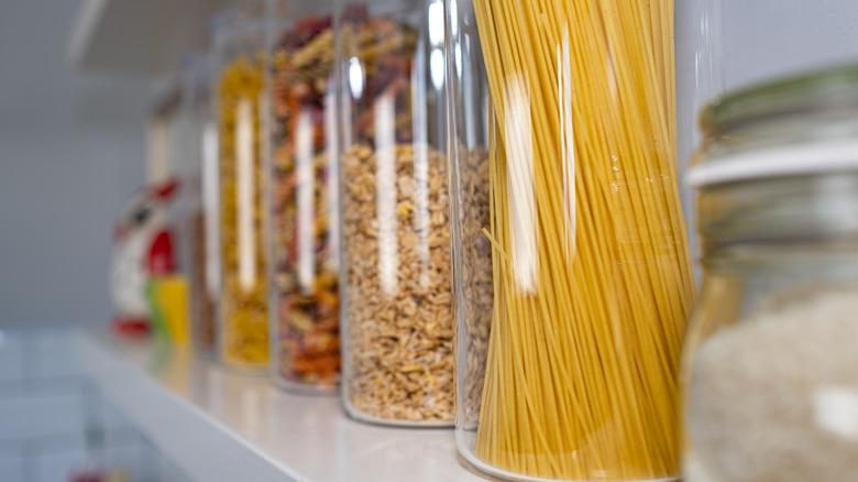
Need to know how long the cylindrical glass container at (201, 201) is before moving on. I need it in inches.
10.6 in end to end.
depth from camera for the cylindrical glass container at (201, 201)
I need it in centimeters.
That's 102.6 cm.
